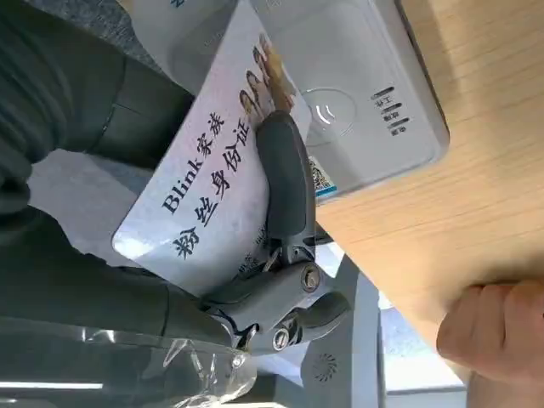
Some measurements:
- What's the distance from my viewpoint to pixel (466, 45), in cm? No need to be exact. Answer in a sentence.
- It's roughly 15 cm from the lens.
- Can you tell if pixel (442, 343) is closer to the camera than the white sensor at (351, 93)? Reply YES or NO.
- NO
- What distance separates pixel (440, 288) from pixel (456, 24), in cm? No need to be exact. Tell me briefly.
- 22 cm
